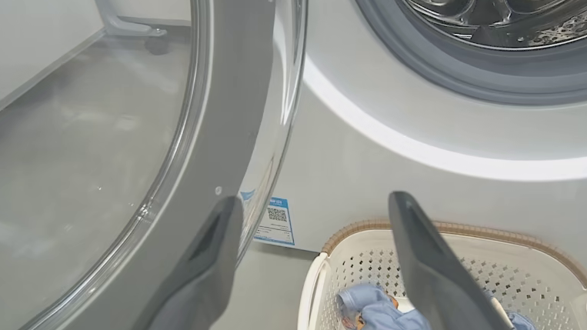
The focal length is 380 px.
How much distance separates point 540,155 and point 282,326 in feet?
1.230

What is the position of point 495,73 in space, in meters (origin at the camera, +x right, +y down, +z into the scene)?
(0.179, -0.082, 0.328)

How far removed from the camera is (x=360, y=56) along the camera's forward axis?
0.355m

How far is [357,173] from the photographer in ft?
1.395

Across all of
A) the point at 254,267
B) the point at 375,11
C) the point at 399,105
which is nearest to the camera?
the point at 375,11

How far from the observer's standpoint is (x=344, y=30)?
1.127ft

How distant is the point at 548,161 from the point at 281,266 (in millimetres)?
378

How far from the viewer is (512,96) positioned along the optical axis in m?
0.335

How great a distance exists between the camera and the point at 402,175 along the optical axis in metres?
0.408

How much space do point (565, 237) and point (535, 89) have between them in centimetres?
18.9

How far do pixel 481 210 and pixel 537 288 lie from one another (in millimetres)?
119

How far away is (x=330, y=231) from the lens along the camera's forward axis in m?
0.507

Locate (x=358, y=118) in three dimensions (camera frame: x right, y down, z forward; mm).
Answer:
(66, -47, 386)

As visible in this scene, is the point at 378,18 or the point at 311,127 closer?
the point at 378,18

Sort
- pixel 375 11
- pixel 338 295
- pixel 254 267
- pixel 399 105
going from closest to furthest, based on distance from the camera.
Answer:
pixel 375 11, pixel 399 105, pixel 338 295, pixel 254 267

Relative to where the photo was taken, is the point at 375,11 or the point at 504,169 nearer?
the point at 375,11

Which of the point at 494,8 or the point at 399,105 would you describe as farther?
the point at 494,8

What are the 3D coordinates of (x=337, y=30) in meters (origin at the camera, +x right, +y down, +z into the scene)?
(0.040, -0.124, 0.345)

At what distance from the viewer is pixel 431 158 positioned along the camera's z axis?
0.390 m

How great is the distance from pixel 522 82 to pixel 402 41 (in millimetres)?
114

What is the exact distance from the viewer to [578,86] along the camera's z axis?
0.317 metres

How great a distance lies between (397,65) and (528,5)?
38.7cm

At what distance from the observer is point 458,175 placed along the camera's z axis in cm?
38.7
